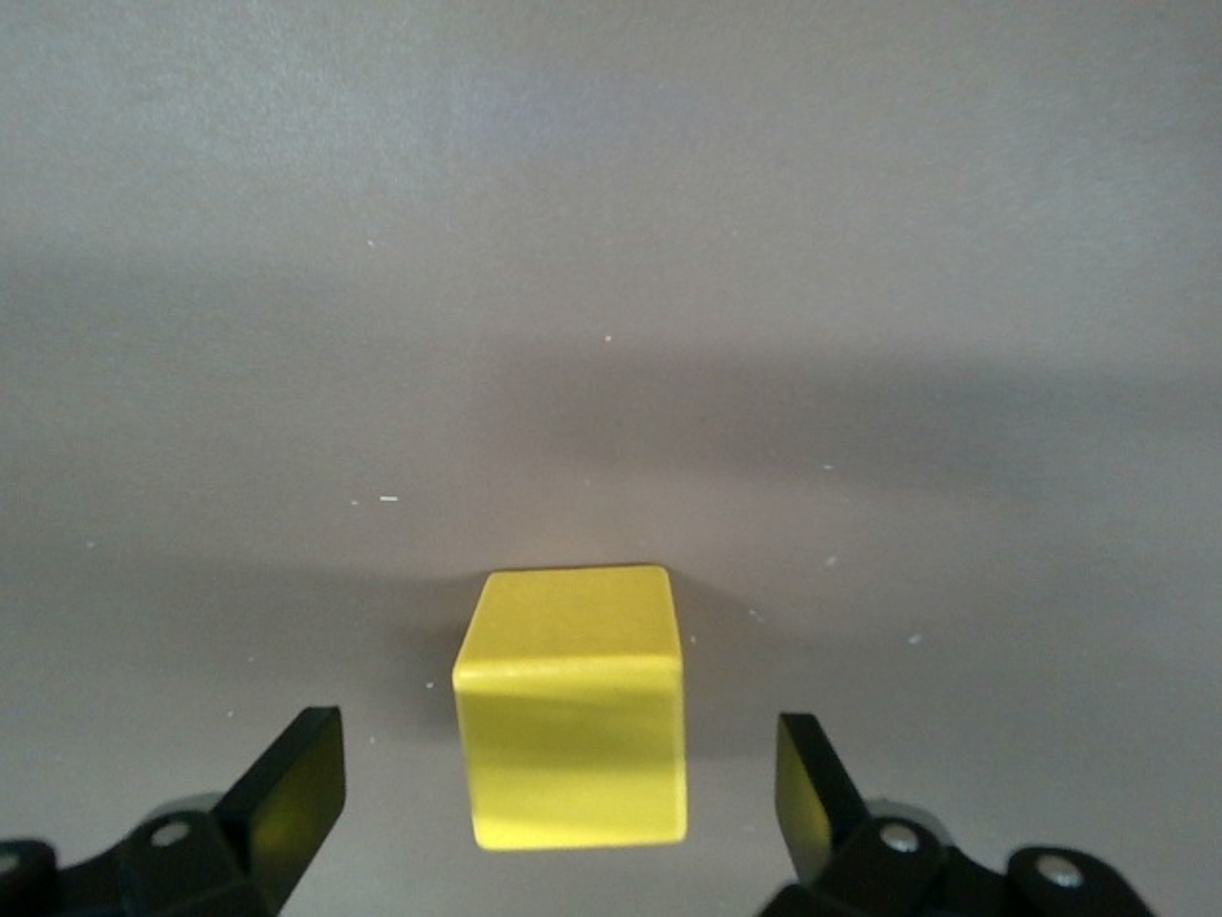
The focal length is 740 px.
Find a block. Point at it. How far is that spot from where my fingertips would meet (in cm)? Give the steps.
Where the fingertips would meet: pixel (567, 730), depth ≈ 16.4 cm
Block: pixel (575, 736), depth ≈ 16.0 cm
Forward = object depth - fingertip depth = 16.0 - 16.4 = -0.4 cm
Right of the fingertips ≈ 0.2 cm
Down from the fingertips ≈ 0.0 cm
Total distance = sqrt(forward^2 + right^2 + down^2) = sqrt((-0.4)^2 + 0.2^2 + 0.0^2) = 0.4 cm
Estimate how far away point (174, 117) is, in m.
0.17
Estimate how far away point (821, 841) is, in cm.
11.6
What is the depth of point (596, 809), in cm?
16.5
